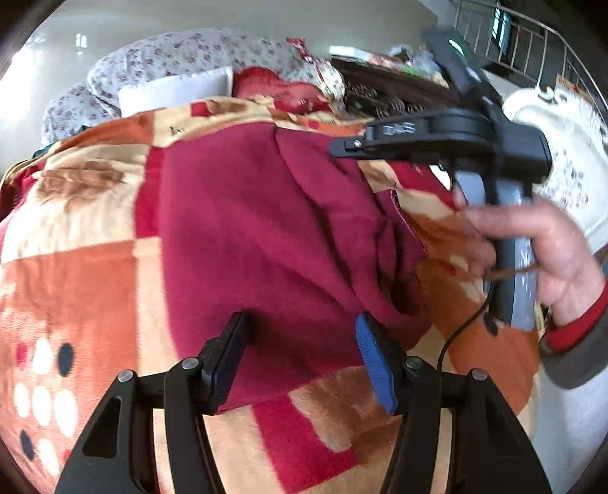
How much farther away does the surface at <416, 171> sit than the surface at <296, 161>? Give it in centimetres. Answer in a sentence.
Seen from the camera, the surface at <416, 171> lies further off than the surface at <296, 161> by about 35.9 centimetres.

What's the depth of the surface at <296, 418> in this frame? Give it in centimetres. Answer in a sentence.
The surface at <296, 418> has a depth from the camera of 13.0 centimetres.

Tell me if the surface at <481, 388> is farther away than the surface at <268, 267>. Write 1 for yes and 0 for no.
0

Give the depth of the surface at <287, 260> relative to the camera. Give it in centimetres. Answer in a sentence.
The image puts the surface at <287, 260> at a depth of 13.0 centimetres.

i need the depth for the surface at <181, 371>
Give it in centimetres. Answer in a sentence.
From the lens, the surface at <181, 371> is about 6.6 centimetres away.

